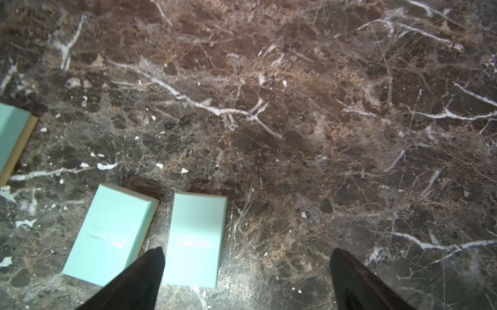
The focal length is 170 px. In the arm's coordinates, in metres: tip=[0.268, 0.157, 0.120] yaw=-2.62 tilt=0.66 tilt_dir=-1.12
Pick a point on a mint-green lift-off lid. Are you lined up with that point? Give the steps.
Mint-green lift-off lid: at (199, 211)
Where the gripper would land if it went straight down: (241, 226)
Offset right in the picture: about -0.043 m
Offset up in the picture: about 0.016 m
Picture right, in the arm's axes = (cos(yaw), sin(yaw)) = (cos(-2.62), sin(-2.62)) = (-0.867, -0.498)
Picture up, in the arm's axes = (-sin(yaw), cos(yaw)) = (0.498, -0.867)
Move = offset right * picture right + offset up * picture up = -0.043 * (-0.867, -0.498) + 0.016 * (0.498, -0.867) = (0.045, 0.008) m
Target = tip + move = (0.268, 0.157) + (0.045, 0.008) = (0.313, 0.165) m
Length of the move = sqrt(0.045^2 + 0.008^2) = 0.046 m
Lined up (within 0.02 m)? 0.046 >= 0.02, so no
